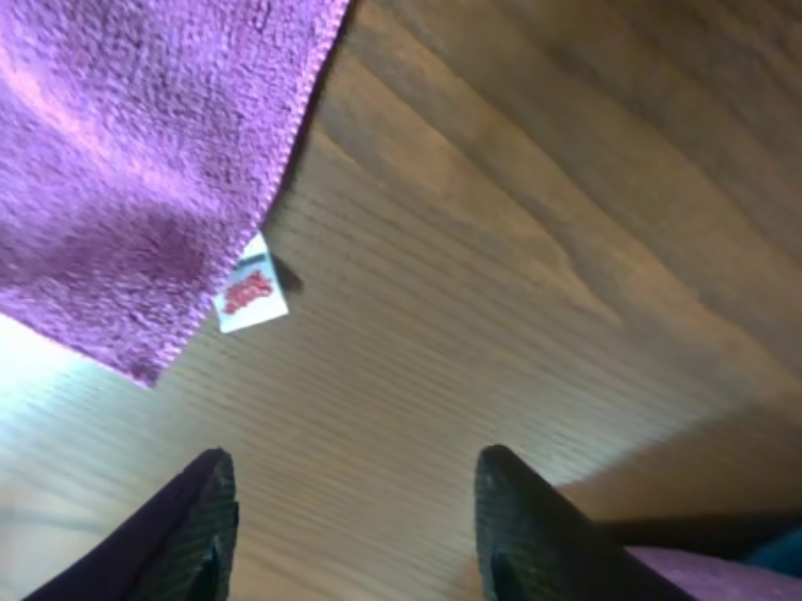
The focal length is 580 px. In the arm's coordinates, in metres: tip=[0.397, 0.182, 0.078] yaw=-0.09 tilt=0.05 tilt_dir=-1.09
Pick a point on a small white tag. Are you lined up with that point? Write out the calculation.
Small white tag: pixel (249, 301)
Where the gripper would land: (342, 264)
Error right in the picture ≈ -0.027 m
Error up in the picture ≈ -0.009 m
Picture right, in the arm's axes = (cos(yaw), sin(yaw)) = (cos(-0.09), sin(-0.09)) = (0.996, -0.090)
Picture up, in the arm's axes = (-sin(yaw), cos(yaw)) = (0.090, 0.996)
Move = error right · picture right + error up · picture up = -0.027 · (0.996, -0.090) + (-0.009) · (0.090, 0.996) = (-0.028, -0.007) m
Goal = tip + move = (0.397, 0.182) + (-0.028, -0.007) = (0.369, 0.175) m
Length of the move = √((-0.028)² + (-0.007)²) = 0.029 m
Lined up (within 0.02 m)? 0.029 ≥ 0.02, so no
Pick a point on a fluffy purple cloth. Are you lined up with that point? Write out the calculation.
Fluffy purple cloth: pixel (45, 114)
Where the gripper would land: (342, 264)
Error right in the picture ≈ -0.077 m
Error up in the picture ≈ 0.044 m
Picture right, in the arm's axes = (cos(yaw), sin(yaw)) = (cos(-0.09), sin(-0.09)) = (0.996, -0.090)
Picture up, in the arm's axes = (-sin(yaw), cos(yaw)) = (0.090, 0.996)
Move = error right · picture right + error up · picture up = -0.077 · (0.996, -0.090) + 0.044 · (0.090, 0.996) = (-0.073, 0.051) m
Goal = tip + move = (0.397, 0.182) + (-0.073, 0.051) = (0.324, 0.233) m
Length of the move = √((-0.073)² + 0.051²) = 0.089 m
Lined up (within 0.02 m)? 0.089 ≥ 0.02, so no
